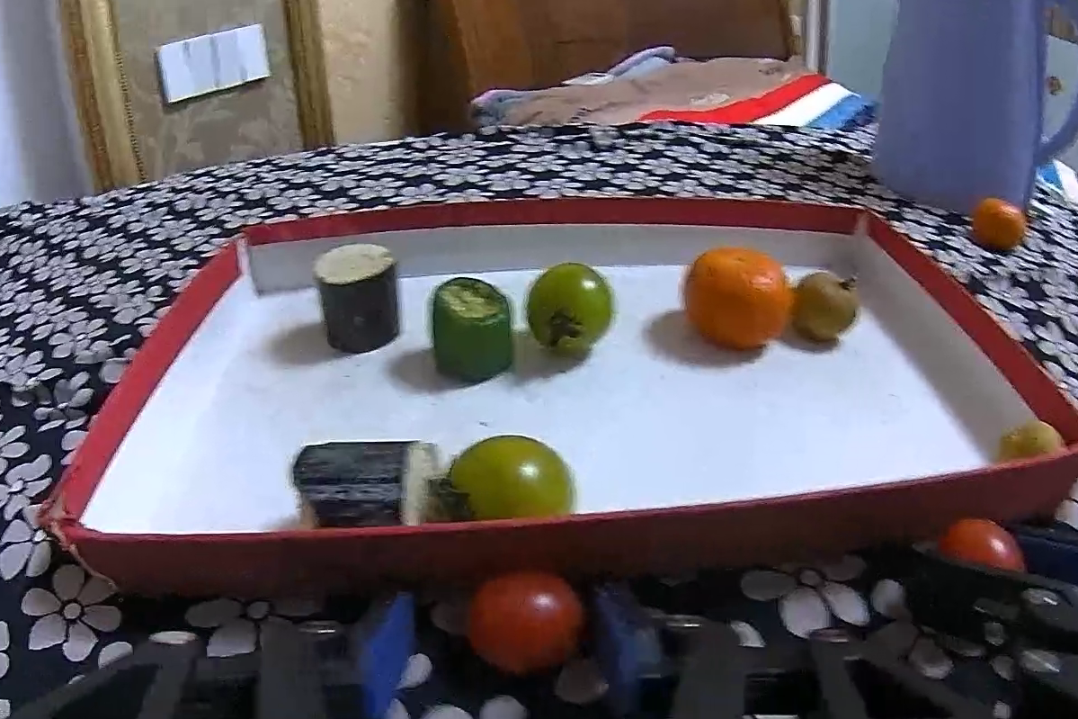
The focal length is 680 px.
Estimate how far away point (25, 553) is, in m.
0.181
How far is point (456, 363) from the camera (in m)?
0.241
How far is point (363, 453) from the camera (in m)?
0.164
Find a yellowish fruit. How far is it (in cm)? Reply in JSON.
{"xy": [1035, 437], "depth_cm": 17.0}
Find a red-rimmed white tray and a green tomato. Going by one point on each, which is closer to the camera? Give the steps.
Red-rimmed white tray: at (699, 453), depth ≈ 20.8 cm
Green tomato: at (570, 299), depth ≈ 23.7 cm
Comparison: 20.8 < 23.7
Closer to the camera: red-rimmed white tray
